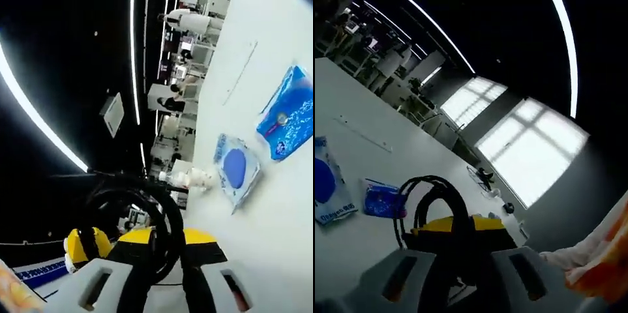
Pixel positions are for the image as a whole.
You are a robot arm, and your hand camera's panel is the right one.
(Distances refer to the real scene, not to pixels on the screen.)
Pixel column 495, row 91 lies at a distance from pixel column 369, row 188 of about 3948 millimetres.
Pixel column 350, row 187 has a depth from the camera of 225 millimetres.
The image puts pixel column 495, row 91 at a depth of 3571 millimetres.
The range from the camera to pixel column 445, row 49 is 4062 millimetres.
